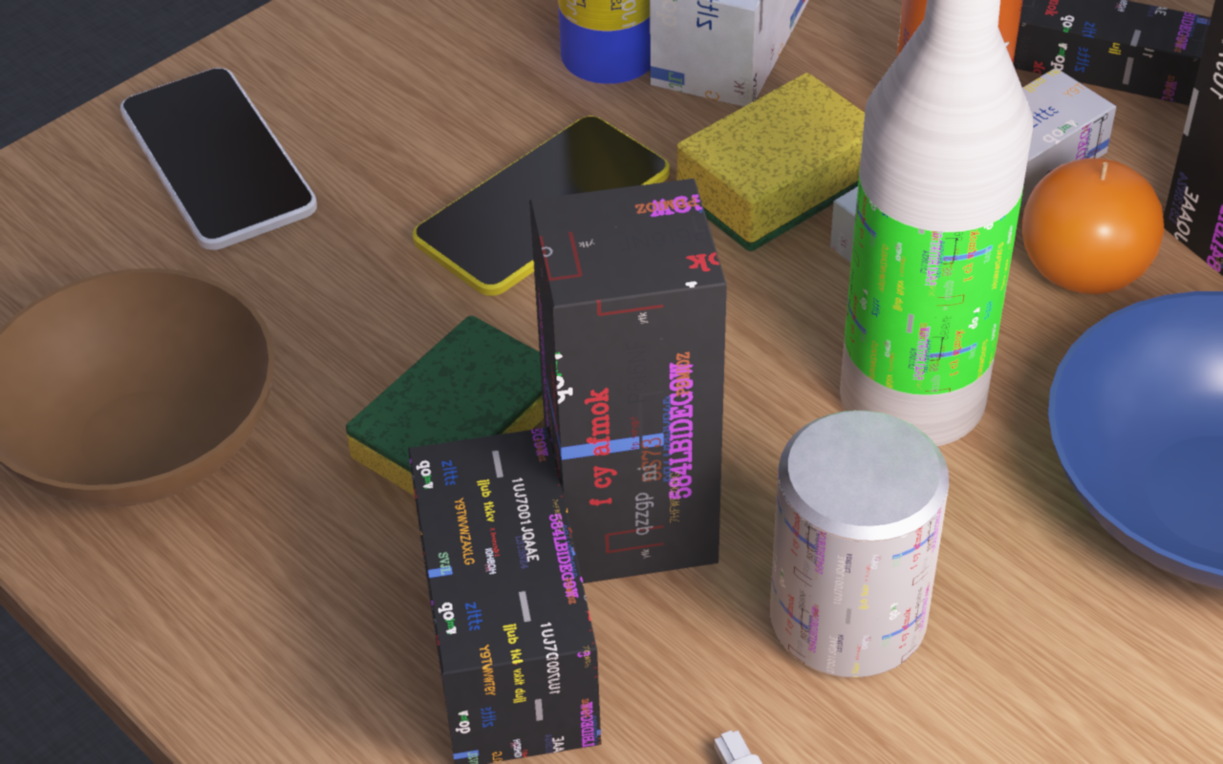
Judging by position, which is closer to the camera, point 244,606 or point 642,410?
point 642,410

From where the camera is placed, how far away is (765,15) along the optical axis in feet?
3.953

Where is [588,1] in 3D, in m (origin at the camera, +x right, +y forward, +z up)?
(-0.014, 1.207, 0.223)

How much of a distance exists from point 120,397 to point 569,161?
0.958ft

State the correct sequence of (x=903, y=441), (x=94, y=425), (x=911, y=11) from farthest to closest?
1. (x=911, y=11)
2. (x=94, y=425)
3. (x=903, y=441)

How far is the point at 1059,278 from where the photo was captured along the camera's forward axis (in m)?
1.095

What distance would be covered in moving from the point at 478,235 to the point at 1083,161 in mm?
332

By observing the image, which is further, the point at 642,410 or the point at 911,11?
the point at 911,11

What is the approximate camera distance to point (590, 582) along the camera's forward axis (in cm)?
99.1

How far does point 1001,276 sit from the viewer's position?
97.9 cm

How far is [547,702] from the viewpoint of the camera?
89.7 cm

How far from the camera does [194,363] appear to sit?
1082 mm

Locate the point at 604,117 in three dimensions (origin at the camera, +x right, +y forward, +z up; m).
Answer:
(-0.004, 1.228, 0.158)

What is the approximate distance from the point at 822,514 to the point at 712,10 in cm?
41.4

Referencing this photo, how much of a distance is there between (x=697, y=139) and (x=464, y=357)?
0.197 metres

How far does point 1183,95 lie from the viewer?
1.220 m

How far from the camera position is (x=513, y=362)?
3.474ft
